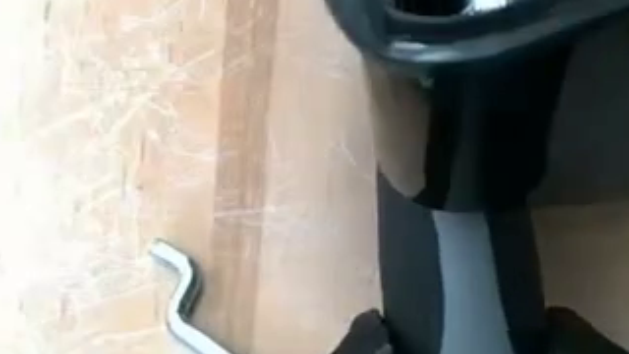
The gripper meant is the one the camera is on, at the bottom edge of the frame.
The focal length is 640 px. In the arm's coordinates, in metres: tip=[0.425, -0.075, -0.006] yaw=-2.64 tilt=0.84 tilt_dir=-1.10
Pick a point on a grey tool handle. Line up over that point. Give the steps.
Grey tool handle: at (466, 353)
Where the gripper would land: (461, 347)
Error right in the image ≈ -0.002 m
Error up in the image ≈ -0.007 m
Image right, in the arm's axes = (cos(yaw), sin(yaw)) = (cos(-2.64), sin(-2.64)) = (-0.877, -0.481)
Image up, in the arm's axes = (-sin(yaw), cos(yaw)) = (0.481, -0.877)
Move = error right * image right + error up * image up = -0.002 * (-0.877, -0.481) + (-0.007) * (0.481, -0.877) = (-0.002, 0.007) m
Target = tip + move = (0.425, -0.075) + (-0.002, 0.007) = (0.423, -0.068) m
Length of the move = sqrt((-0.002)^2 + 0.007^2) = 0.007 m
Lined up already (within 0.02 m)? 0.007 < 0.02, so yes
